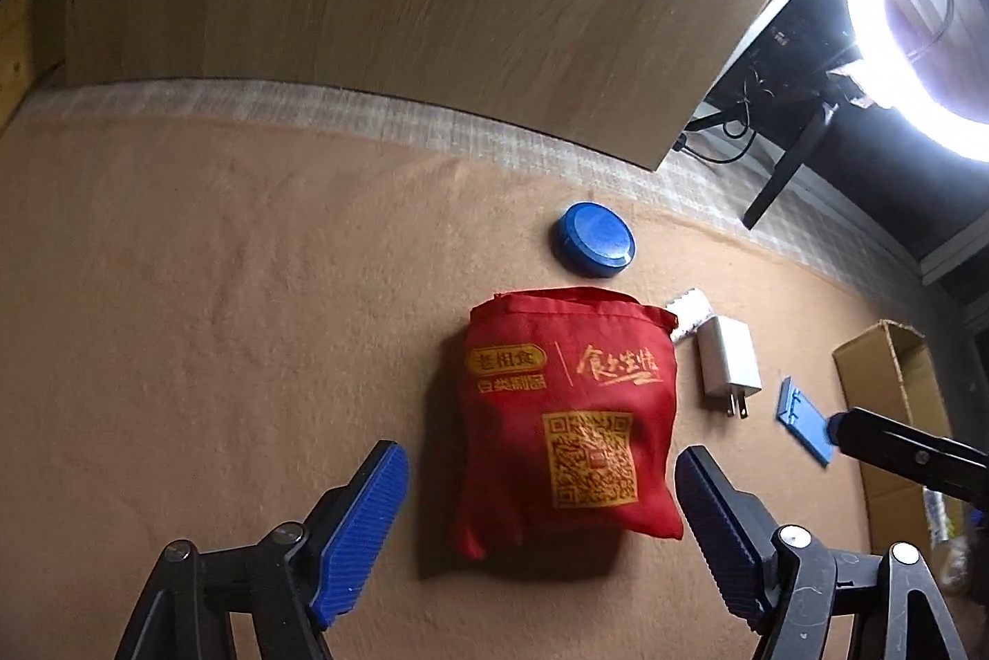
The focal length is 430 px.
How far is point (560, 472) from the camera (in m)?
0.143
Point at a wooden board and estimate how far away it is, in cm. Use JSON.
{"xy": [576, 1], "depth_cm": 21.8}
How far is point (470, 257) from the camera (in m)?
0.221
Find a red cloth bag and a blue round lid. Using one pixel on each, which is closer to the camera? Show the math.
Red cloth bag: at (568, 376), depth ≈ 16.1 cm
Blue round lid: at (599, 245), depth ≈ 24.7 cm
Compare the depths: 16.1 < 24.7
Answer: red cloth bag
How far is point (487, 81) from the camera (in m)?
0.261
